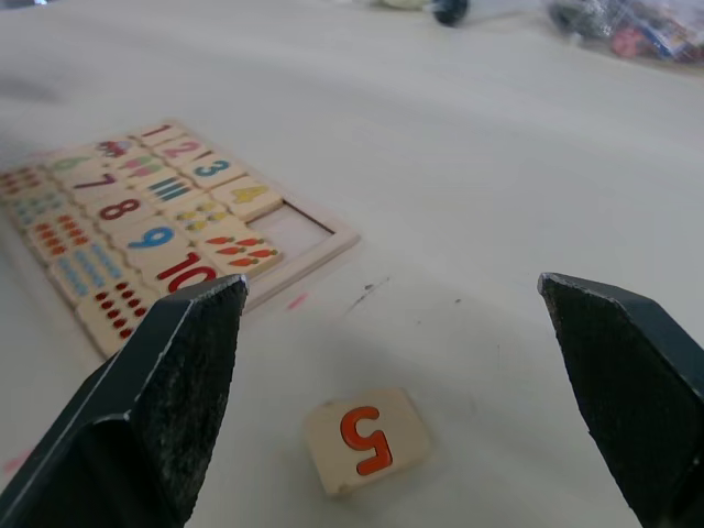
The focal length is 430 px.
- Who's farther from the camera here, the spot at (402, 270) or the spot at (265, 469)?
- The spot at (402, 270).
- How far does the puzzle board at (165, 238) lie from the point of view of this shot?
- About 210 millimeters.
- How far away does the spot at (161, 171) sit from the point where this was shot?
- About 259 millimeters.
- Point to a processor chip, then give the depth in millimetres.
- No processor chip in this image.
